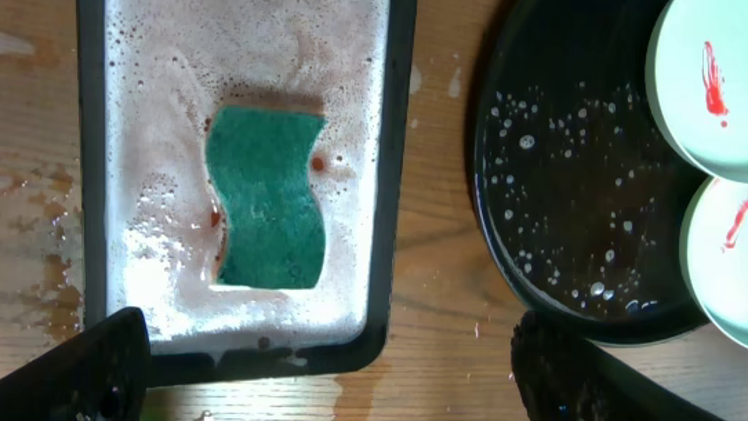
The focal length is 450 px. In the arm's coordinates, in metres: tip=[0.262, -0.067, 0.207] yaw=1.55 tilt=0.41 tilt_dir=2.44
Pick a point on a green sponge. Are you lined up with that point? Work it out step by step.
Green sponge: pixel (260, 145)
Going straight down, the gripper lands at: (251, 188)
Gap right in the picture ~ 0.005 m
Gap up in the picture ~ 0.026 m
Picture right, in the arm's axes = (cos(yaw), sin(yaw)) = (cos(1.55), sin(1.55)) = (0.021, 1.000)
Picture up, in the arm's axes = (-sin(yaw), cos(yaw)) = (-1.000, 0.021)
Move = gap right * picture right + gap up * picture up = 0.005 * (0.021, 1.000) + 0.026 * (-1.000, 0.021) = (-0.026, 0.006) m
Target = tip + move = (0.262, -0.067) + (-0.026, 0.006) = (0.236, -0.061) m
Length of the move = sqrt((-0.026)**2 + 0.006**2) = 0.027 m
Lined up (within 0.02 m)? 0.027 >= 0.02, so no
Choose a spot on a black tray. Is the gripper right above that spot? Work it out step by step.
Black tray: pixel (247, 365)
Going straight down, the gripper lands at: (251, 188)
Gap right in the picture ~ -0.004 m
Gap up in the picture ~ -0.121 m
Picture right, in the arm's axes = (cos(yaw), sin(yaw)) = (cos(1.55), sin(1.55)) = (0.021, 1.000)
Picture up, in the arm's axes = (-sin(yaw), cos(yaw)) = (-1.000, 0.021)
Move = gap right * picture right + gap up * picture up = -0.004 * (0.021, 1.000) + (-0.121) * (-1.000, 0.021) = (0.121, -0.007) m
Target = tip + move = (0.262, -0.067) + (0.121, -0.007) = (0.383, -0.074) m
Length of the move = sqrt(0.121**2 + (-0.007)**2) = 0.121 m
Lined up (within 0.02 m)? 0.121 >= 0.02, so no
